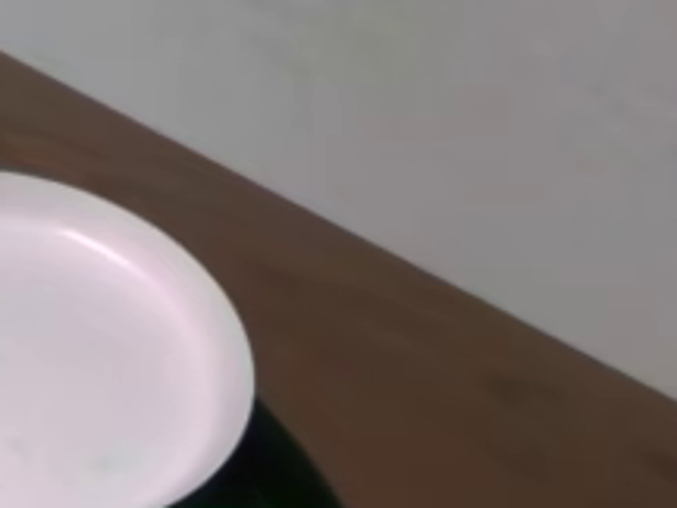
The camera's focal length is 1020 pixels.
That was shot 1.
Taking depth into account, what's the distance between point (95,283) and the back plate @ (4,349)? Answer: about 2.2 in
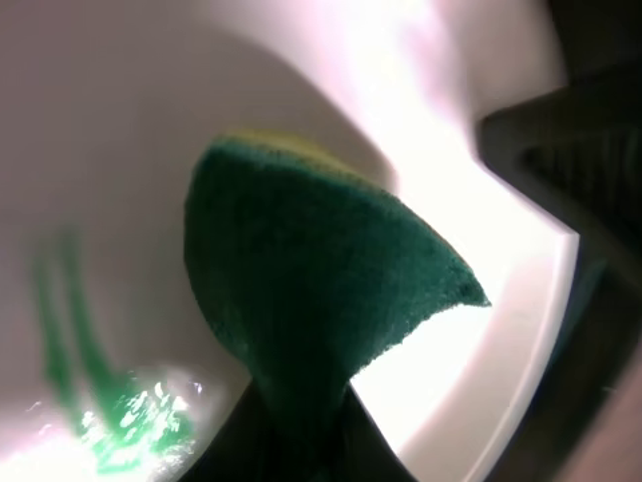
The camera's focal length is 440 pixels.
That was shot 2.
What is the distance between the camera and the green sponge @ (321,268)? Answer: about 3.5 in
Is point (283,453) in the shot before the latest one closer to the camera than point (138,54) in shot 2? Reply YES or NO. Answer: NO
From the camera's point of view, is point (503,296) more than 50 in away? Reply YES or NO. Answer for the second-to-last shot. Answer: NO
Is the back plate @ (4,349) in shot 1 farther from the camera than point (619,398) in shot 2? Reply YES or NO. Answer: YES
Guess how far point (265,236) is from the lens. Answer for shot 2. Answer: about 3.5 in
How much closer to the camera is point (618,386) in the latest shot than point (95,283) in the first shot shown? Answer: 8.2 in
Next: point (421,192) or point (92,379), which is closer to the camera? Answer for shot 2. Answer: point (92,379)
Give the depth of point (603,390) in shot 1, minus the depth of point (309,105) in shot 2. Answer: 19.4 in
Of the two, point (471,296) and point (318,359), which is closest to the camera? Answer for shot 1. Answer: point (318,359)
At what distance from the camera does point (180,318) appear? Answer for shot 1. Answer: about 16.1 in
